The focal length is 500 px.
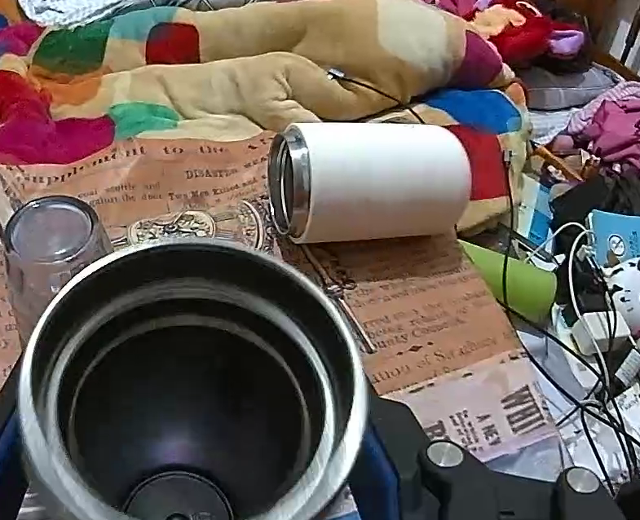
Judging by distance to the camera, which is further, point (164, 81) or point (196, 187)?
point (164, 81)

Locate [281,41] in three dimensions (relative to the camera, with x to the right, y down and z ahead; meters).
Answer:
(-0.043, -0.307, 0.664)

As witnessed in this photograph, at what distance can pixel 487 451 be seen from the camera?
0.290m

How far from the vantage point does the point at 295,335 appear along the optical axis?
0.098 metres

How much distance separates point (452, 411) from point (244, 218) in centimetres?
20.2

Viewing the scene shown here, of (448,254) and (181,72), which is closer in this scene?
(448,254)

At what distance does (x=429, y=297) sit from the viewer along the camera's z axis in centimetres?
35.9

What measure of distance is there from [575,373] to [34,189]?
66.3cm

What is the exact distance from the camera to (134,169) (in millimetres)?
475

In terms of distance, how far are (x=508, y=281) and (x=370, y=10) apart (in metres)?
0.409

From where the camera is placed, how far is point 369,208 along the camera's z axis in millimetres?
329

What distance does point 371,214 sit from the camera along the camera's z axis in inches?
13.13

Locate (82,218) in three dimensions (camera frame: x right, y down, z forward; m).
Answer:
(-0.120, -0.021, 0.235)

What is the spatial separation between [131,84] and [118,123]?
0.080 meters

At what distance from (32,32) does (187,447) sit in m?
0.771

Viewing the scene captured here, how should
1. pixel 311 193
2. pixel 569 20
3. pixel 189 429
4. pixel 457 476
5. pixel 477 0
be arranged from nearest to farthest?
pixel 457 476
pixel 189 429
pixel 311 193
pixel 569 20
pixel 477 0

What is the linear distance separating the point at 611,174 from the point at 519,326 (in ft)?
1.502

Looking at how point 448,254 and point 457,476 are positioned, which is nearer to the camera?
point 457,476

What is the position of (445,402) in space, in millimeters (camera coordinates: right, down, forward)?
(84, 90, 307)

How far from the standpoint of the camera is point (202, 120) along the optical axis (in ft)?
1.968

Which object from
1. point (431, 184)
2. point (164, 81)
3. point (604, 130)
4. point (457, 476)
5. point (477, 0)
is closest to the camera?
point (457, 476)

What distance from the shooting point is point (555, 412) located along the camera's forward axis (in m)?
0.531

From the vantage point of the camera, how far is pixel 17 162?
45.5 cm
